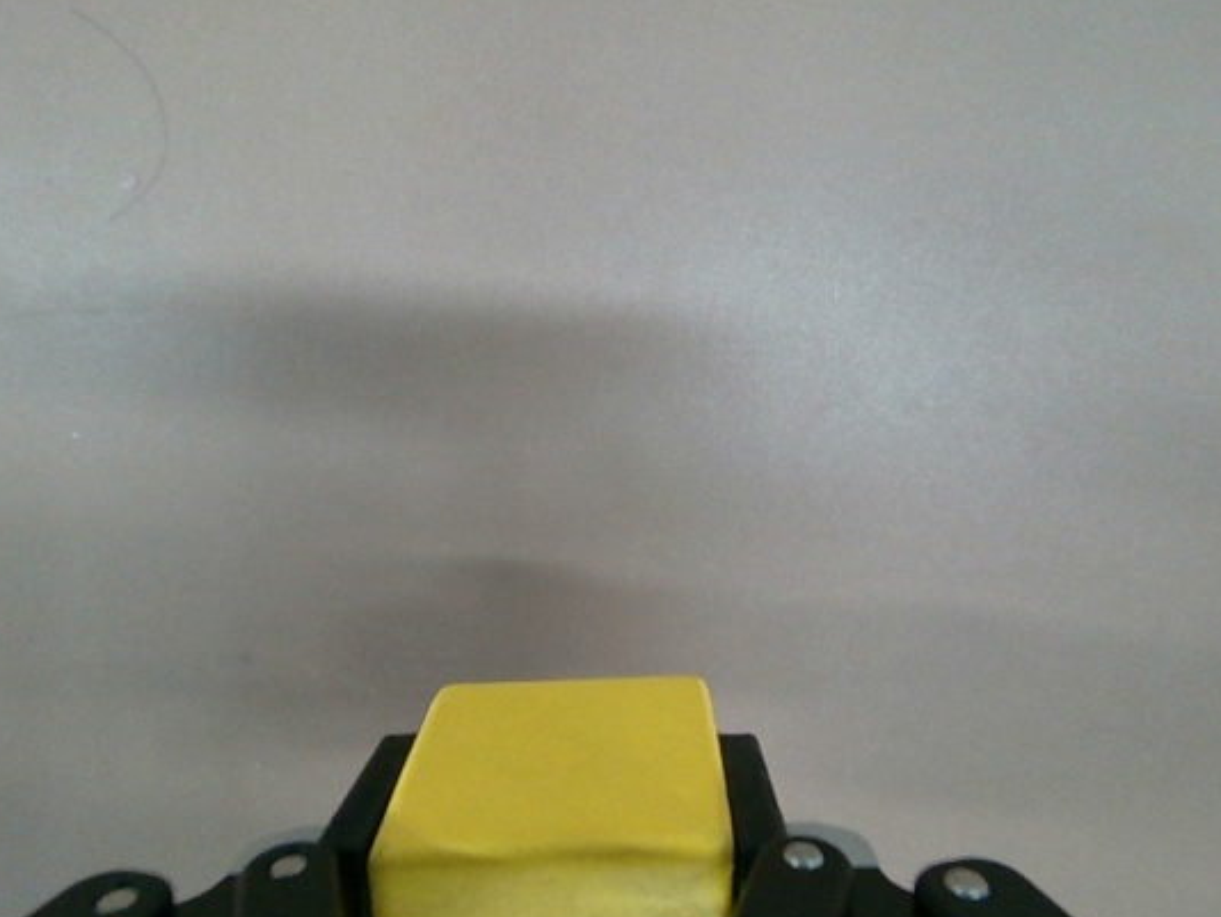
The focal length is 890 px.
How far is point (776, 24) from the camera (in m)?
0.239
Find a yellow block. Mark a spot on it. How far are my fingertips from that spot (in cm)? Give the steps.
Where the fingertips would meet: pixel (569, 776), depth ≈ 16.4 cm
Yellow block: pixel (559, 828), depth ≈ 12.2 cm
Forward = object depth - fingertip depth = 12.2 - 16.4 = -4.2 cm
Right of the fingertips ≈ 0.1 cm
Down from the fingertips ≈ -0.8 cm
Distance = √(forward² + right² + down²) = √((-4.2)² + 0.1² + (-0.8)²) = 4.3 cm
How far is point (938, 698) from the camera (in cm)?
25.9
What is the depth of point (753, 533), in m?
0.255
